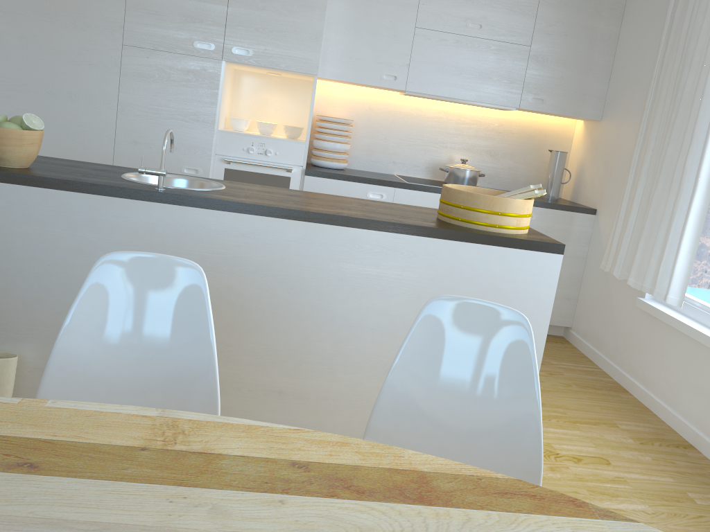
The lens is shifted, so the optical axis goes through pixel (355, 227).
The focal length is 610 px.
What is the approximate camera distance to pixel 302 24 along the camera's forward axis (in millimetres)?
3811

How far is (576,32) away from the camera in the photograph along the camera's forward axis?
13.7ft

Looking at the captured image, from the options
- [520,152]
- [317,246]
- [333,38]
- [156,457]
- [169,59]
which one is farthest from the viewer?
[520,152]

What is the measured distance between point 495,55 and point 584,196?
1197 millimetres

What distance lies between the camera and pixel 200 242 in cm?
219

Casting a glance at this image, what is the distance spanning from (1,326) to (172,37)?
220 centimetres

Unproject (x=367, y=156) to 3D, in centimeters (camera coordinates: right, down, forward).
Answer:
(9, -53, 458)

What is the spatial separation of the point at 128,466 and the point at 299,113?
3747 mm

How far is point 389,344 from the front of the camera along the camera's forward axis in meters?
2.32

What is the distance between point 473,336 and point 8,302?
5.43 feet

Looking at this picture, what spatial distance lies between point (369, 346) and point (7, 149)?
4.84 feet

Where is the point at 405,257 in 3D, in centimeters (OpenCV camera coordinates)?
(19, 11, 227)

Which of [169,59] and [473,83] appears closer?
[169,59]

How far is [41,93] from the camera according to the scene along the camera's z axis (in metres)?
3.75

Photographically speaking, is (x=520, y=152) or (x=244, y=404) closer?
(x=244, y=404)

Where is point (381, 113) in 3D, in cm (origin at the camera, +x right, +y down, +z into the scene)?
(19, -84, 454)

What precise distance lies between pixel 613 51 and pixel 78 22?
3484mm

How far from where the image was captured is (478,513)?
36.8 inches

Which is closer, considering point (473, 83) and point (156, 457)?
point (156, 457)

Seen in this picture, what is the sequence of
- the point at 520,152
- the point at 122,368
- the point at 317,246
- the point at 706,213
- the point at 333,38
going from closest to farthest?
the point at 122,368, the point at 317,246, the point at 706,213, the point at 333,38, the point at 520,152

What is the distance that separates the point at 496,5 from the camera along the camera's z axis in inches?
161

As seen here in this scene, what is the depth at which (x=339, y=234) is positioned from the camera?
223 centimetres

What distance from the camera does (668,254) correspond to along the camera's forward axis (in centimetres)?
319
